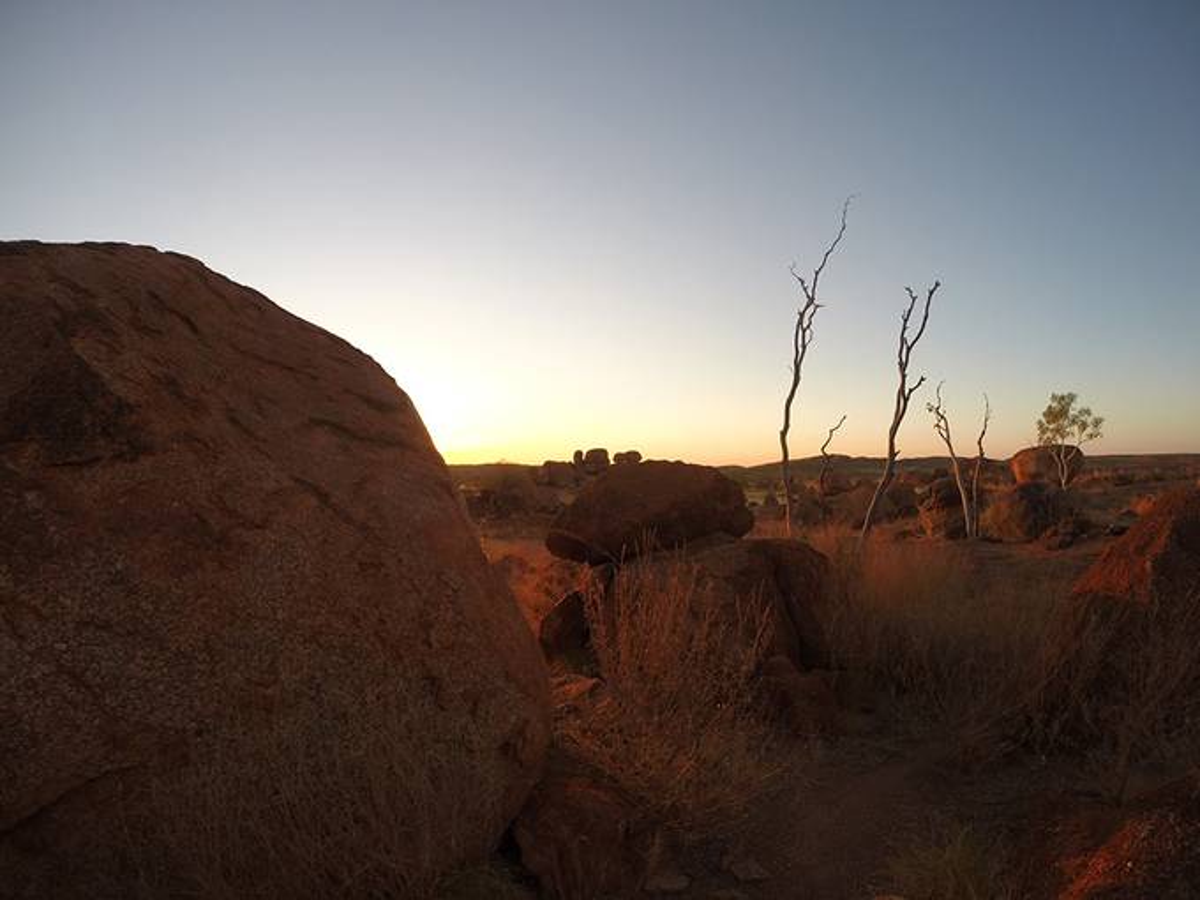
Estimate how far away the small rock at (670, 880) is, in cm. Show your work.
Opposite edges: (646, 882), (690, 882)
True size ≈ 18.8 cm
Size in pixels = 690 − 646 = 44 px
Focal length ≈ 850 px
Distance from the camera = focal length × true size ÷ size in pixels = 850 × 18.8 ÷ 44 = 363.2 cm
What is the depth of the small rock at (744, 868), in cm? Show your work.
Opposite edges: (725, 869), (767, 869)
True size ≈ 18.8 cm
Size in pixels = 767 − 725 = 42 px
Distance from the camera = focal length × true size ÷ size in pixels = 850 × 18.8 ÷ 42 = 380.5 cm
